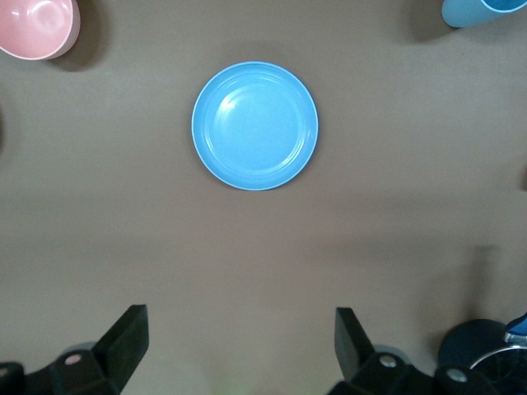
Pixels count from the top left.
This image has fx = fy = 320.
Prompt: Please work out how wide the blue plate @ (255, 121) is. [inches] Format: JSON
Response: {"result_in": 7.8}

Prompt: The blue plate @ (255, 121) — depth? [inches] Format: JSON
Response: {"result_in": 20.2}

Prompt: How far away from the viewer does the pink bowl @ (39, 29) sit? [inches] Format: JSON
Response: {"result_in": 19.1}

